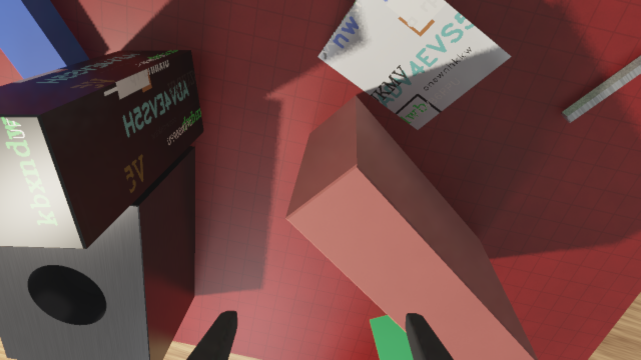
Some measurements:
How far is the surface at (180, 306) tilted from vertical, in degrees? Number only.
0
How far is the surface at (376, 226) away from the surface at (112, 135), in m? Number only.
0.113
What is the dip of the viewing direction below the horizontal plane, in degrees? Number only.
63
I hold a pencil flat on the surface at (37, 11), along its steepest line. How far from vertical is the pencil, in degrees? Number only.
0
